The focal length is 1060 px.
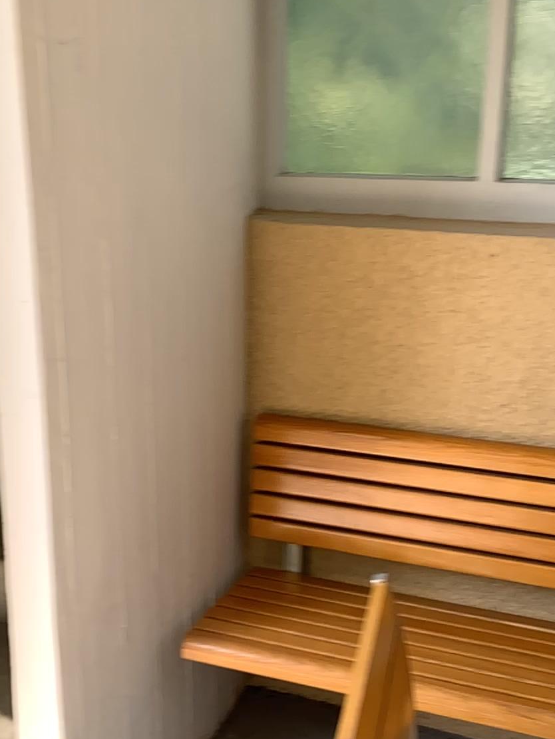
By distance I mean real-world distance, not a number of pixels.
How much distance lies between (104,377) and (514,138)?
1.08m

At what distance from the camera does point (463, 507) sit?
240cm

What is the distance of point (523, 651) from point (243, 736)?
76 centimetres

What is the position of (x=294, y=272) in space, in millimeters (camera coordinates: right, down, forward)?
(38, -222, 2468)

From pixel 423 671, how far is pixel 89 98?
128cm

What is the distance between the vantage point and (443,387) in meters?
2.43

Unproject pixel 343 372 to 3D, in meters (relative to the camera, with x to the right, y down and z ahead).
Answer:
(0.16, 0.01, 2.50)

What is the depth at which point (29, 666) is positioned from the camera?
2.13 metres

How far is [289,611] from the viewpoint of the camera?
2377mm

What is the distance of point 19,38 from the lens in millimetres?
1738

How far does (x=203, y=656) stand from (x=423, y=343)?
85 cm

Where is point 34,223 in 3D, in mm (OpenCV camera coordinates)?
(-420, -253, 1828)

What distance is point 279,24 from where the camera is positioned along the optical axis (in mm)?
2450

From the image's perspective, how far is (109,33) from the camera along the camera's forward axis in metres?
1.88

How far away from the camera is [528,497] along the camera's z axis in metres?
2.34

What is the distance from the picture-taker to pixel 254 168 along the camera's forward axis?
2.49m
